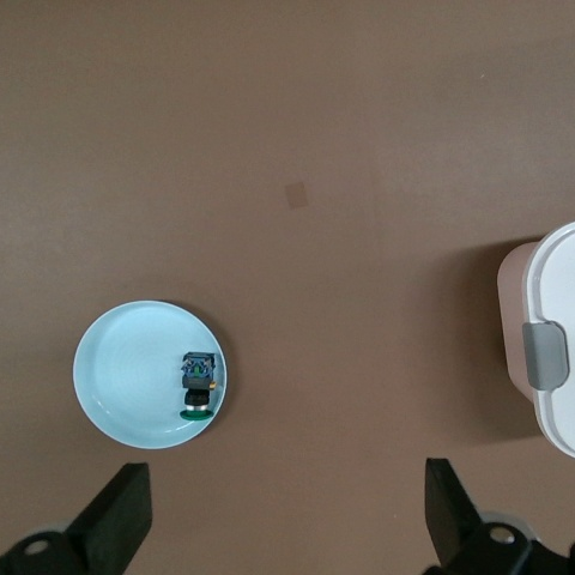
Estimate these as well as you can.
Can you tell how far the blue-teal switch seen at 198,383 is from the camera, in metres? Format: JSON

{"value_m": 0.549}

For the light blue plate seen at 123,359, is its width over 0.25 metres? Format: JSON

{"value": false}

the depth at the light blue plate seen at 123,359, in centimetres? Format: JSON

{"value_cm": 57.2}

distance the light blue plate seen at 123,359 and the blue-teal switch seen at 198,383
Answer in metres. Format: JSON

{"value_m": 0.104}

